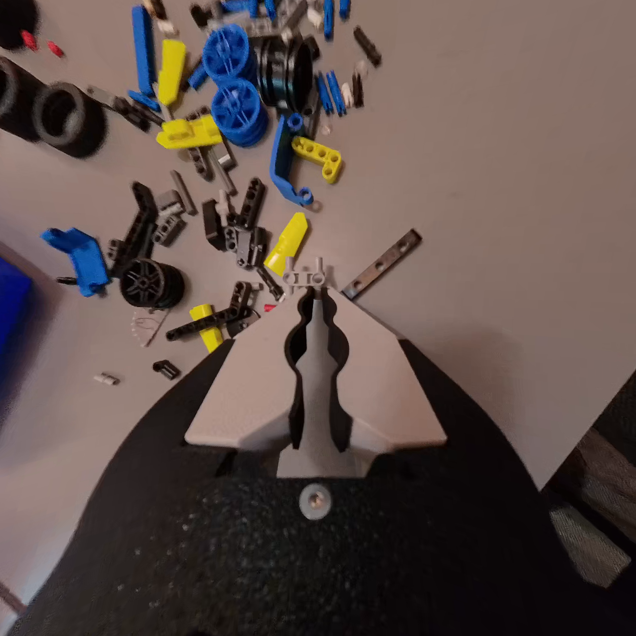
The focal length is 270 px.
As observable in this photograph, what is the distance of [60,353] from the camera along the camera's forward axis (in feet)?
0.663

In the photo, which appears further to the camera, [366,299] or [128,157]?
[128,157]

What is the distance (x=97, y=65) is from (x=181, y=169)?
10.1 centimetres

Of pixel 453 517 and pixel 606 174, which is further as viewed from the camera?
pixel 606 174

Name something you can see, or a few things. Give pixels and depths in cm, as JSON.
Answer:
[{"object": "light grey connector", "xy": [306, 277], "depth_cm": 14.8}, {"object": "dark flat beam", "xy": [382, 265], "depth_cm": 15.4}, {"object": "spoked black wheel", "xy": [149, 282], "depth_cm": 16.5}, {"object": "yellow panel", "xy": [287, 246], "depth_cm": 16.1}, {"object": "grey desk", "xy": [499, 144], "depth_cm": 14.5}]

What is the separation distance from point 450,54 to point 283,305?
16.9 centimetres

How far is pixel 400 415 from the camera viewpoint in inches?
2.78

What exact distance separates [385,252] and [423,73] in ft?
0.339

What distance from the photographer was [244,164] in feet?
0.562

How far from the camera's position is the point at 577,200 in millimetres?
139

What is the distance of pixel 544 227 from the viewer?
142 mm

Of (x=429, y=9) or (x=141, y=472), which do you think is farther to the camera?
(x=429, y=9)

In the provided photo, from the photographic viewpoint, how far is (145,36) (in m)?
0.173

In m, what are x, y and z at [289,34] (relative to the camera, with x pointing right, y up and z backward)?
(-0.017, 0.168, -0.158)

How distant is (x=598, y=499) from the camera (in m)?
0.619

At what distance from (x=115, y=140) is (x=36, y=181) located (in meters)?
0.074

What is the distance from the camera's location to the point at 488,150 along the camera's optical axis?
146 mm

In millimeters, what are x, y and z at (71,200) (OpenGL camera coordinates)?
(-181, 86, -196)
